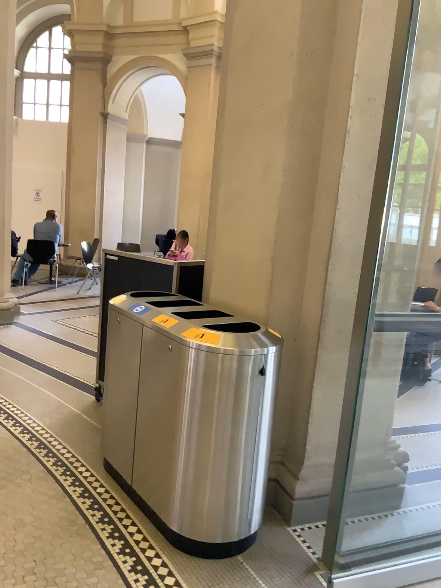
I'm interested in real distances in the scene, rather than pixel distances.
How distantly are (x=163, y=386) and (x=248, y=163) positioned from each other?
4.19ft

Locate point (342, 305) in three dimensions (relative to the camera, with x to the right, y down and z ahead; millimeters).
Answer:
(602, 66, 2436)

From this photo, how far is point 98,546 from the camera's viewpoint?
219cm

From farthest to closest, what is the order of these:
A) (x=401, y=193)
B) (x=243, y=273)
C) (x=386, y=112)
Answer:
(x=243, y=273) → (x=401, y=193) → (x=386, y=112)

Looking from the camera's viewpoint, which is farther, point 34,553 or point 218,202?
point 218,202

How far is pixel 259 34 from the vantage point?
8.30 feet

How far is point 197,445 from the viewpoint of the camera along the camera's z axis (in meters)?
2.10

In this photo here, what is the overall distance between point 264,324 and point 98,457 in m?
1.32

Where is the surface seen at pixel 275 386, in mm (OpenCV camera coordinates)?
(295, 510, 2664)

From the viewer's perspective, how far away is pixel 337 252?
7.86ft

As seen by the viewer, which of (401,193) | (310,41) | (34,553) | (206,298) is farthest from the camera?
(206,298)

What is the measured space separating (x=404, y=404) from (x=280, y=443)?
6.56 feet

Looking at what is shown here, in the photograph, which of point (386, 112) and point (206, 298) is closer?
point (386, 112)

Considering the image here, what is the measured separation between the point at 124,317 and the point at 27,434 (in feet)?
4.15

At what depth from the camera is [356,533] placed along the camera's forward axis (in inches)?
96.5

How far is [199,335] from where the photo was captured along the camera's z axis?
2131mm

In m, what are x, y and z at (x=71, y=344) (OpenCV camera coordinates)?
(-1.52, 0.53, 4.96)

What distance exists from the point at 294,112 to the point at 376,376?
1.45 metres

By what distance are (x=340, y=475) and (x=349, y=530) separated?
1.84ft

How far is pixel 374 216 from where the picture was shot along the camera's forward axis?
193 centimetres

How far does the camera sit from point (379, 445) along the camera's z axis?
2.74 metres

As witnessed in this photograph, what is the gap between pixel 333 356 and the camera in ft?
8.13

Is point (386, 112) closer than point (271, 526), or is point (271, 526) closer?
point (386, 112)
